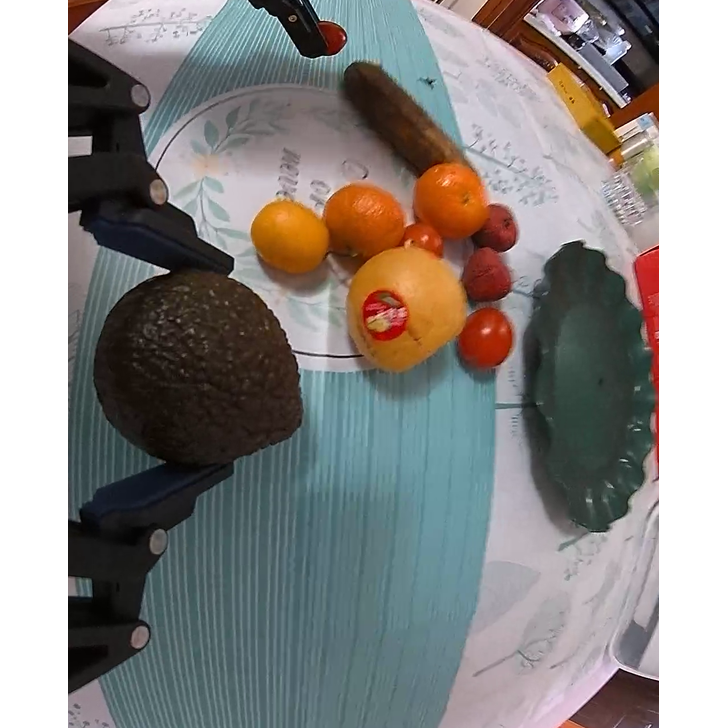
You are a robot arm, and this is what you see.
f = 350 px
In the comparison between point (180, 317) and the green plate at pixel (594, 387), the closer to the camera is point (180, 317).
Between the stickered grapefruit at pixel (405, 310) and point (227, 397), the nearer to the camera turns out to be point (227, 397).
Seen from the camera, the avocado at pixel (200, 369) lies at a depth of 8 centimetres.
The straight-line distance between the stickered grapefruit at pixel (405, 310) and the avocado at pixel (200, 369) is 8 centimetres.
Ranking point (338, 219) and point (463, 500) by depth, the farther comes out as point (463, 500).
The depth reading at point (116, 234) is 6 centimetres.
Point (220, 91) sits 16 centimetres from the camera.
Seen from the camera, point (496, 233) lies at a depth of 20 centimetres.
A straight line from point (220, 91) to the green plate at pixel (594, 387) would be 36 centimetres long.
